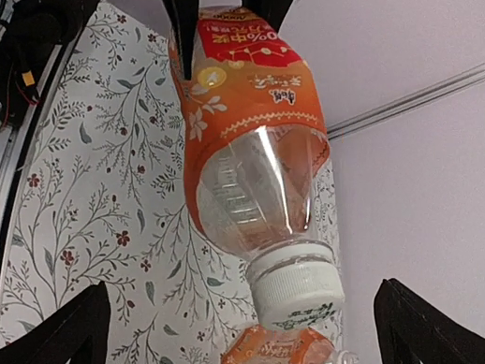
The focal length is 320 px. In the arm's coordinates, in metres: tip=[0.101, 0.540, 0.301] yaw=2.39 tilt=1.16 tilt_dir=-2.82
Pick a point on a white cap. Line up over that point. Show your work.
White cap: at (298, 292)
Going straight down, the gripper lands at: (242, 304)
Gap right in the image: about -0.001 m
Gap up in the image: about 0.004 m
Image right, in the arm's axes = (cos(yaw), sin(yaw)) = (cos(2.39), sin(2.39)) = (-0.731, 0.683)
Image up, in the arm's axes = (-sin(yaw), cos(yaw)) = (-0.683, -0.731)
Move = gap right * image right + gap up * image up = -0.001 * (-0.731, 0.683) + 0.004 * (-0.683, -0.731) = (-0.002, -0.004) m
New position = tip + move = (0.101, 0.540) + (-0.002, -0.004) = (0.099, 0.536) m
Length of the move = sqrt((-0.002)^2 + (-0.004)^2) = 0.004 m
Already lined up (within 0.02 m)? 0.004 < 0.02, so yes
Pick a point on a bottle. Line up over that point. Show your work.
Bottle: at (257, 150)
Going straight down, the gripper lands at: (242, 304)
Gap right in the image: about -0.006 m (as if seen from straight overhead; perspective puts the point's pixel right of the landing spot)
Gap up in the image: about 0.049 m
Image right, in the arm's axes = (cos(yaw), sin(yaw)) = (cos(2.39), sin(2.39)) = (-0.731, 0.683)
Image up, in the arm's axes = (-sin(yaw), cos(yaw)) = (-0.683, -0.731)
Move = gap right * image right + gap up * image up = -0.006 * (-0.731, 0.683) + 0.049 * (-0.683, -0.731) = (-0.029, -0.040) m
New position = tip + move = (0.101, 0.540) + (-0.029, -0.040) = (0.072, 0.500) m
Length of the move = sqrt((-0.029)^2 + (-0.040)^2) = 0.049 m
Already lined up (within 0.02 m)? 0.049 >= 0.02, so no
